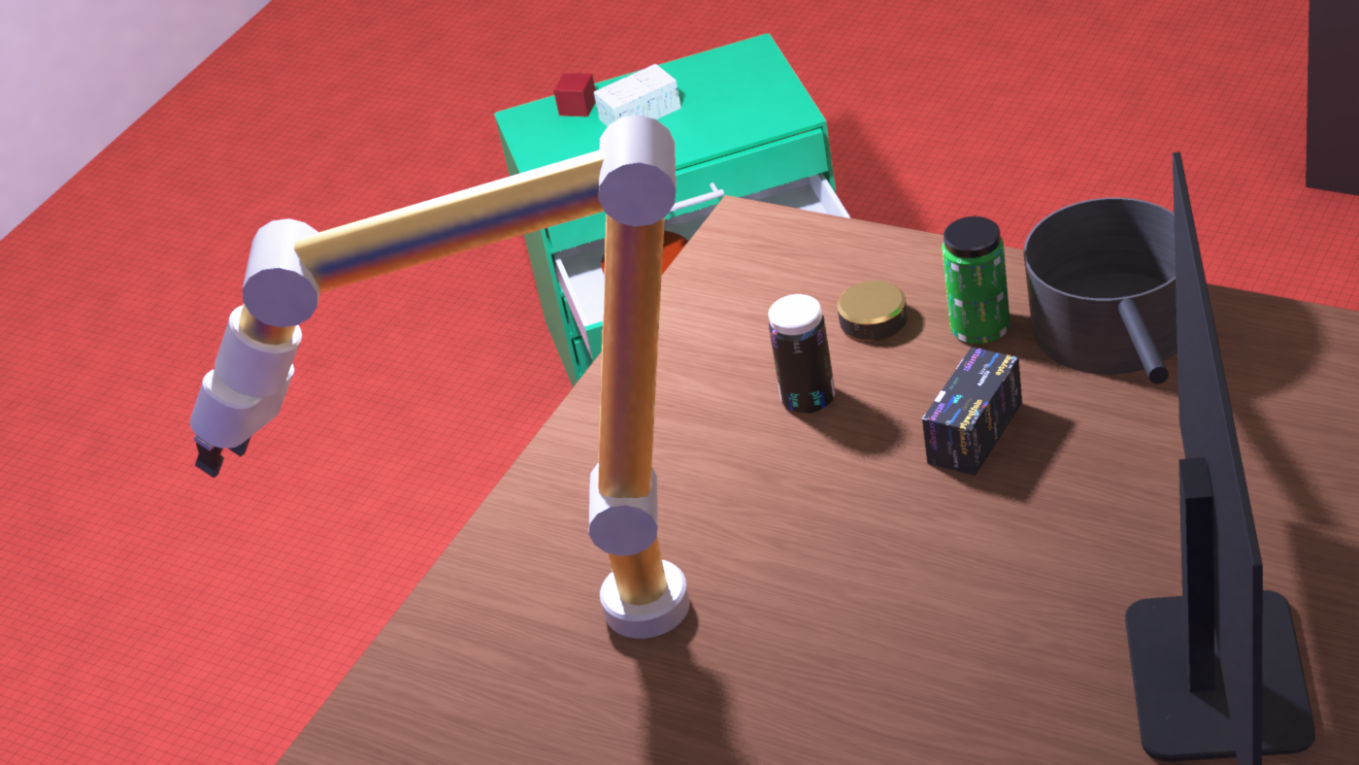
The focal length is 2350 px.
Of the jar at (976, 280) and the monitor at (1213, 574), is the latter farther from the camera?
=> No
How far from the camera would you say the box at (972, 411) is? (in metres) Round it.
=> Roughly 2.7 meters from the viewpoint.
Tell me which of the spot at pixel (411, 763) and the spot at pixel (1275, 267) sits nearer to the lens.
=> Going with the spot at pixel (411, 763).
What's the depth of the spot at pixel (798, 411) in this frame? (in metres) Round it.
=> The spot at pixel (798, 411) sits about 2.8 meters away.
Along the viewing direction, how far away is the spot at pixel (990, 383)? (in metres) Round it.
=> Depth: 2.7 meters.
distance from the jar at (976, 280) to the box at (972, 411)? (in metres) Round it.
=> My estimate is 0.2 meters.
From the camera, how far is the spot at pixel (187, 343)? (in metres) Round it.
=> 4.6 meters or so.
